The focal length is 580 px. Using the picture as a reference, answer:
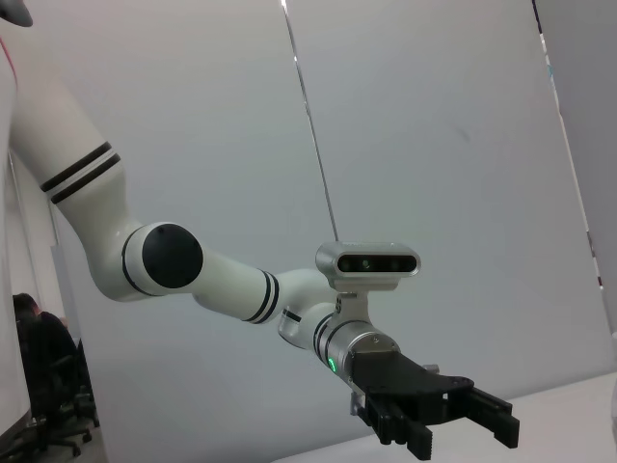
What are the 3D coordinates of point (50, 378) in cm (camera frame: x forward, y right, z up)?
(319.2, -143.2, -78.9)

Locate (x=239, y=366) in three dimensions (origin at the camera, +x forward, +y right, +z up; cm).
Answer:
(87.1, -11.2, -19.8)

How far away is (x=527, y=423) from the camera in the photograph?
0.79 m

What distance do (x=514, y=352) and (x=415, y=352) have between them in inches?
6.18

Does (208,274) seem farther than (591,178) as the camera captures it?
No

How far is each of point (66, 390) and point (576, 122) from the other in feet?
10.20

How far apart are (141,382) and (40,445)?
2.75 meters

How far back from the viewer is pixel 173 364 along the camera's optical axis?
856 millimetres

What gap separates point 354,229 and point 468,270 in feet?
0.63

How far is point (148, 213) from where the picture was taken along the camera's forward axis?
0.85 meters

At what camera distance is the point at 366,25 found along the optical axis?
2.988ft

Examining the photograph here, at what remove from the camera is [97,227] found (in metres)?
0.52

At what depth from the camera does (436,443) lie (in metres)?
0.79

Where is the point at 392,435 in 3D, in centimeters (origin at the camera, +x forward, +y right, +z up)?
(42.4, 5.6, -14.6)

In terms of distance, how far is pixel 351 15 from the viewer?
2.980 ft

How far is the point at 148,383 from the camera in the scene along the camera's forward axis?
85.0 cm

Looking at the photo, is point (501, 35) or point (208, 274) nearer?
point (208, 274)

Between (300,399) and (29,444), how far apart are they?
2.84m

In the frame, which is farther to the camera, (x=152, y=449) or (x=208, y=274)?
(x=152, y=449)

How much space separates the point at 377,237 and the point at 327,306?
12.54 inches

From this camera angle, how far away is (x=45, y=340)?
3248 mm
